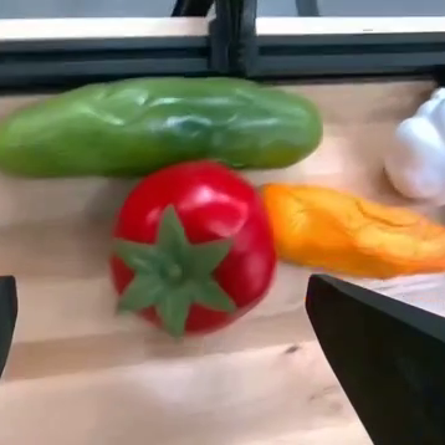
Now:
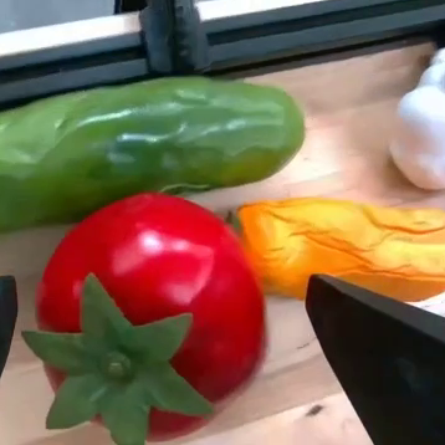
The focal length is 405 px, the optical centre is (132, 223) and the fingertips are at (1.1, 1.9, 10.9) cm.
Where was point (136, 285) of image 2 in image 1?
[195, 218]
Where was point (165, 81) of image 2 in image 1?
[224, 80]
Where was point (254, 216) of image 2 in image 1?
[274, 193]
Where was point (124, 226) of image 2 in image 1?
[187, 179]
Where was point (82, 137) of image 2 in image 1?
[160, 112]
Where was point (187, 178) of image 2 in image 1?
[228, 156]
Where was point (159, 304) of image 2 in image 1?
[210, 233]
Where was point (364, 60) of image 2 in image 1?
[377, 87]
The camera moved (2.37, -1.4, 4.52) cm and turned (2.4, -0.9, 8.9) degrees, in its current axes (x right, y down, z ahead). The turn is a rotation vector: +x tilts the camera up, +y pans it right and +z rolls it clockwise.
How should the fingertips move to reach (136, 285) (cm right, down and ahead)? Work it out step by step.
Same point in image 1: (195, 218)
Lens distortion: small
With the camera's turn undone = (195, 218) rotated by (-2.4, 0.9, -8.9) degrees = (201, 225)
Disparity in x = 201 − 136 = 65 px
Pixels from centre = 201 − 132 = 69 px
Depth = (focal length × move right − pixels from centre × move ahead) ÷ disparity = (405 × 2.37 − 69 × 4.52) ÷ 65 = (959.85 − 311.88) ÷ 65 = 647.97 ÷ 65 = 10.0 cm
Right of the camera = (x − centre x) × depth ÷ focal length = (136 − 132) × 10.0 ÷ 405 = 0.1 cm
Down from the camera = (y − centre y) × depth ÷ focal length = (285 − 223) × 10.0 ÷ 405 = 1.5 cm
From the fingertips = (right, down, depth) − fingertips = (0.1, 1.5, 10.0) − (1.1, 1.9, 10.9) = (-1.0, -0.4, -0.9) cm
Between the fingers? yes
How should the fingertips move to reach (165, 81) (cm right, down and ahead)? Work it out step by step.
Same point in image 1: (224, 80)
Lens distortion: small
With the camera's turn undone = (224, 80) rotated by (-2.4, 0.9, -8.9) degrees = (208, 86)
Disparity in x = 208 − 165 = 43 px
Pixels from centre = 208 − 132 = 76 px
Depth = (focal length × move right − pixels from centre × move ahead) ÷ disparity = (405 × 2.37 − 76 × 4.52) ÷ 43 = (959.85 − 343.52) ÷ 43 = 616.33 ÷ 43 = 14.3 cm
Right of the camera = (x − centre x) × depth ÷ focal length = (165 − 132) × 14.3 ÷ 405 = 1.2 cm
Down from the camera = (y − centre y) × depth ÷ focal length = (81 − 223) × 14.3 ÷ 405 = -5.0 cm
From the fingertips = (right, down, depth) − fingertips = (1.2, -5.0, 14.3) − (1.1, 1.9, 10.9) = (0.1, -6.9, 3.4) cm
Between the fingers? no
